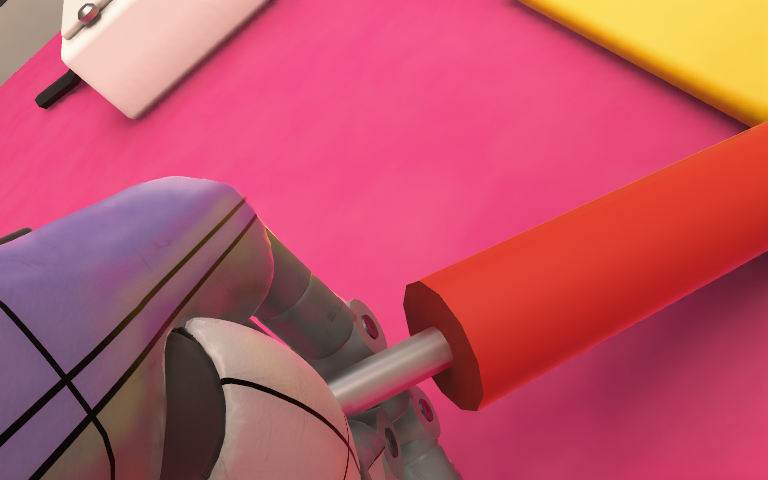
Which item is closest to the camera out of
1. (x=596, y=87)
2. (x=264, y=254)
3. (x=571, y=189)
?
(x=264, y=254)

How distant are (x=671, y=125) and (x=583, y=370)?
0.326 ft

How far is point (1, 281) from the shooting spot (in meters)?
0.071

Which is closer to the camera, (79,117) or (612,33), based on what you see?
(612,33)

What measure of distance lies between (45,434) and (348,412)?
0.284ft

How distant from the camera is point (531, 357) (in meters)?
0.150

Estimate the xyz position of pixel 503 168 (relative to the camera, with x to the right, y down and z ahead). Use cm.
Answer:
(5.0, -3.0, 29.5)

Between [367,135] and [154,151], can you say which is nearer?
[367,135]

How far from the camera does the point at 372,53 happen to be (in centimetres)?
41.2

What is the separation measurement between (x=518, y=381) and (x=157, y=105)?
47.8cm

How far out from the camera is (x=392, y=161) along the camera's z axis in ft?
1.122

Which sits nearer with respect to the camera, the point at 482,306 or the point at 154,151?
the point at 482,306

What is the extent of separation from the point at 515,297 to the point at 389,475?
0.047 meters

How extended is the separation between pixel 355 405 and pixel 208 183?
0.176ft

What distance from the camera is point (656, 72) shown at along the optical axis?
267 mm

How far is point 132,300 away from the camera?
0.083m

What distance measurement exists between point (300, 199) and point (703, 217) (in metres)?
0.235

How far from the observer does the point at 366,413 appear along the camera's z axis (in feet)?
0.520

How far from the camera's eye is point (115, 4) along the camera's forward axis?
50.9 cm

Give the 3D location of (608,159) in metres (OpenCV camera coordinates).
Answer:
(0.085, -0.030, 0.266)

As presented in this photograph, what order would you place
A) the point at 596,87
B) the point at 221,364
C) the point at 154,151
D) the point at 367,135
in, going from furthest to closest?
the point at 154,151
the point at 367,135
the point at 596,87
the point at 221,364

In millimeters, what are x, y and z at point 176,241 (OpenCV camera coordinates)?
(-30, 0, 102)

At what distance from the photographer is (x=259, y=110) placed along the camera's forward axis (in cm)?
45.3
